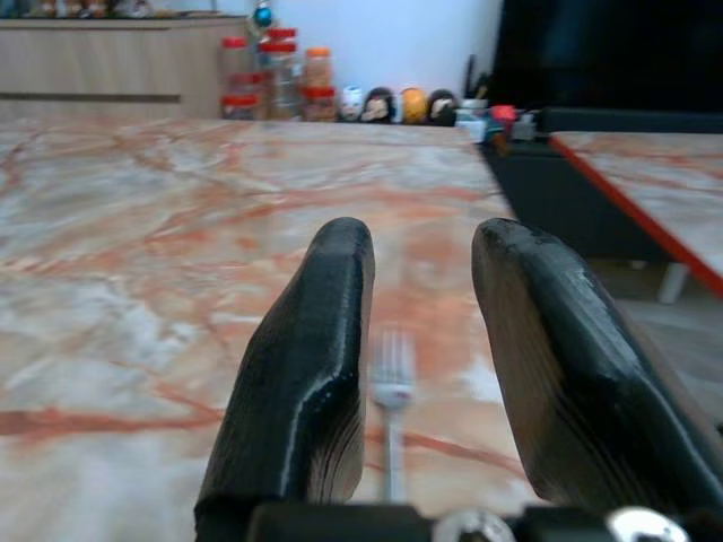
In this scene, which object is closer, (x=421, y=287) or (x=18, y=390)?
(x=18, y=390)

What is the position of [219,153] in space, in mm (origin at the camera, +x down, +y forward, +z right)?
(-167, 689, -213)

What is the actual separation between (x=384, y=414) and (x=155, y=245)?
283mm

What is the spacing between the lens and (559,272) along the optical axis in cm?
6.7

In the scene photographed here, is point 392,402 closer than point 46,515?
No

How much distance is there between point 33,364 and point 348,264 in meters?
0.292

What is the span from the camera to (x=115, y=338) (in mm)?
301

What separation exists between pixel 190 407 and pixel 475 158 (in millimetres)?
551

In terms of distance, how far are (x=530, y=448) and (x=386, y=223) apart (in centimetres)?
39.6

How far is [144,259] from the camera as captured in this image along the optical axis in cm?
39.6

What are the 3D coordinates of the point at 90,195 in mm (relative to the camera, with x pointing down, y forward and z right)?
(-79, 528, -311)

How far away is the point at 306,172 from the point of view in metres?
0.610

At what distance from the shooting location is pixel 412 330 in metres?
0.307

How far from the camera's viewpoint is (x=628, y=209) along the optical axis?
0.532 metres

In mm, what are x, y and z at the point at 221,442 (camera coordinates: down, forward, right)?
(25, 64, -20)

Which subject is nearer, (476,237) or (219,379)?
(476,237)

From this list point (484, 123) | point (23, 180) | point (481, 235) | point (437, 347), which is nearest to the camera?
point (481, 235)

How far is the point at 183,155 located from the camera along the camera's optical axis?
68.2 centimetres

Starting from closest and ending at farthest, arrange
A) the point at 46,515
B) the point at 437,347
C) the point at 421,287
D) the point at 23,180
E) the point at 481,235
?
1. the point at 481,235
2. the point at 46,515
3. the point at 437,347
4. the point at 421,287
5. the point at 23,180

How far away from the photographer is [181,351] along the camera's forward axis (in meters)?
0.289

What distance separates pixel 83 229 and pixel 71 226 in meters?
0.018

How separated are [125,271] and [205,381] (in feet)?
0.532

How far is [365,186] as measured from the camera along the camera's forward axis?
55.7cm
